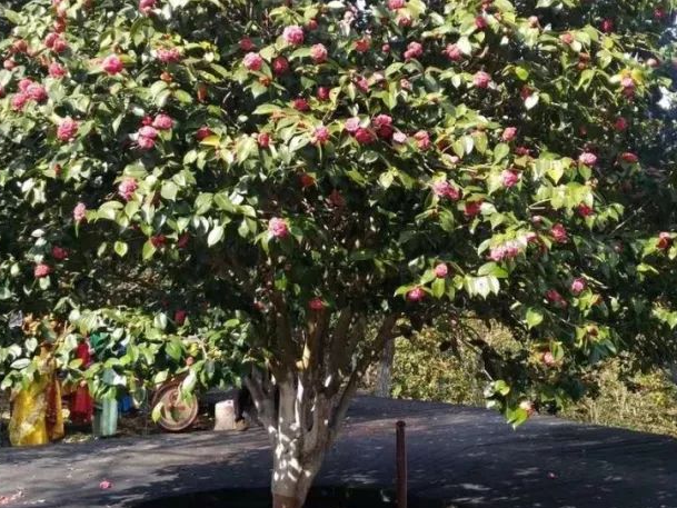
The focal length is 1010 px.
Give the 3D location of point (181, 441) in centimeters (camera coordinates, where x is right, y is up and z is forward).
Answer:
(-132, -158, 860)

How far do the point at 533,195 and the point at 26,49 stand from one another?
7.15 feet

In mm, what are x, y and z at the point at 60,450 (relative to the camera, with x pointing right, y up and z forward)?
(-2249, -1588, 8268)

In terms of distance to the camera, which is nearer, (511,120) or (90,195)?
(90,195)

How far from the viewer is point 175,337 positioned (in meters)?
3.91

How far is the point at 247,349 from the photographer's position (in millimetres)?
3989

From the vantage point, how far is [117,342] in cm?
398

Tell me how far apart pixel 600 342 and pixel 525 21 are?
4.34 feet

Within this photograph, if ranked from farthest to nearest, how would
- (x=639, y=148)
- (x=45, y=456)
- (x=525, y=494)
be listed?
(x=45, y=456) → (x=525, y=494) → (x=639, y=148)

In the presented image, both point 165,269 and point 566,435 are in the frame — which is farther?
point 566,435

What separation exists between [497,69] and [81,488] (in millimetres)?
4054

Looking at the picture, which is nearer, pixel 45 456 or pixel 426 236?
pixel 426 236

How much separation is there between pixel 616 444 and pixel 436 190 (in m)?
4.91

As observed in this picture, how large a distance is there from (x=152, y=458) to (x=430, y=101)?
15.9ft

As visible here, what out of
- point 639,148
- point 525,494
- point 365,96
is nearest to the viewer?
point 365,96

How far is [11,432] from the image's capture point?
32.7 feet

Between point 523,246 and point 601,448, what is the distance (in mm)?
4710

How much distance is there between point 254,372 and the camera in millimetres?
5253

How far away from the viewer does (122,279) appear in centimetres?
487

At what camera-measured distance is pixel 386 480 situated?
679 centimetres

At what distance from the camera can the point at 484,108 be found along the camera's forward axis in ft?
14.9

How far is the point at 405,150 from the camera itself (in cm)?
361

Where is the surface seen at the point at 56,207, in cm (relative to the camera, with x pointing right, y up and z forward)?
(-112, 19, 400)
